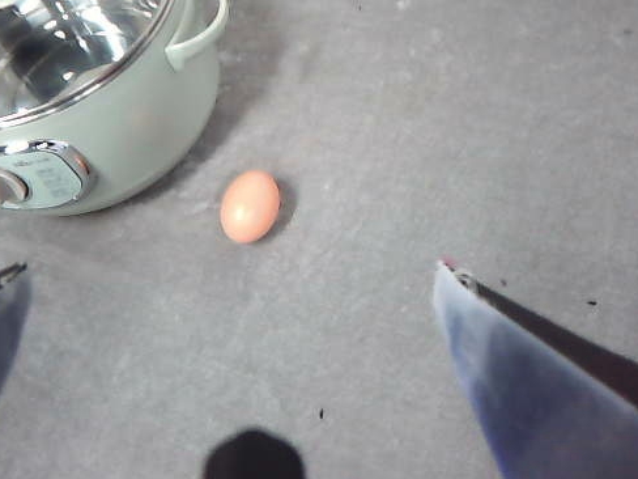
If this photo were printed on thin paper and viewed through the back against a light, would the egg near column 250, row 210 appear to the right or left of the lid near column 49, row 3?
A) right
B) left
B) left
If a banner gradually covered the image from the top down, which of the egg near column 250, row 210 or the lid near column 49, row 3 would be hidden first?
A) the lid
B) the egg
A) the lid
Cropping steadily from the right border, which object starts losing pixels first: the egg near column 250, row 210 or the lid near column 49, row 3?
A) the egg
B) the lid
A) the egg
